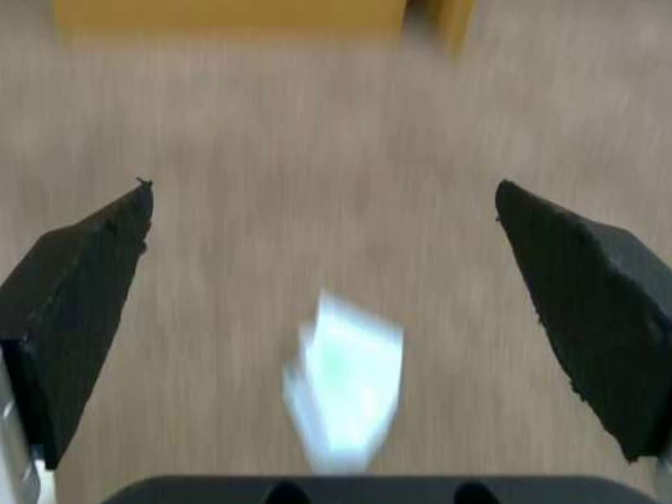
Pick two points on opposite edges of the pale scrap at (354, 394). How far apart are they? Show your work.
Real span ~ 10.1 cm
Edge pixels: (286, 368), (396, 411)
Span in the image = sqrt((396 - 286)**2 + (411 - 368)**2) = 118 px
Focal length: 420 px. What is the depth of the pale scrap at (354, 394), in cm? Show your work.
Distance from the camera = focal length * real span / span in the image = 420 * 10.1 / 118 = 35.9 cm
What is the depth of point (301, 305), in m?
0.422
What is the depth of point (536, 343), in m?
0.430
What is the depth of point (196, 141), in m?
0.533
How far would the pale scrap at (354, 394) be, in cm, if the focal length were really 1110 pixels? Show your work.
Distance from the camera = focal length * real span / span in the image = 1110 * 10.1 / 118 = 95.0 cm
